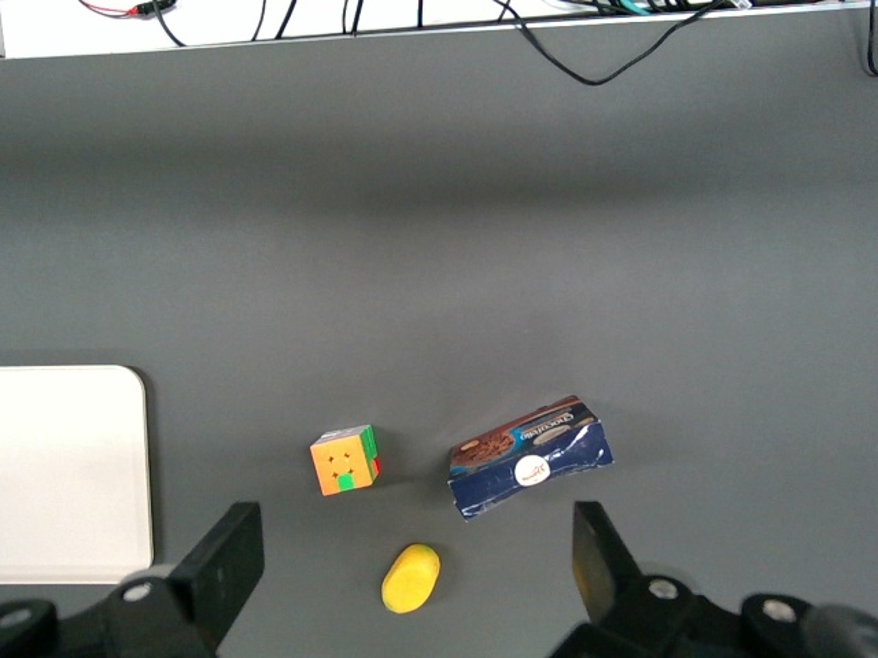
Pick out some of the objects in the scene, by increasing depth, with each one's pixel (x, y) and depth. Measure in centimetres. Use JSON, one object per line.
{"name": "blue cookie box", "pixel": [585, 448], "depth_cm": 50.3}
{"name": "colorful puzzle cube", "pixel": [345, 459], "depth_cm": 56.0}

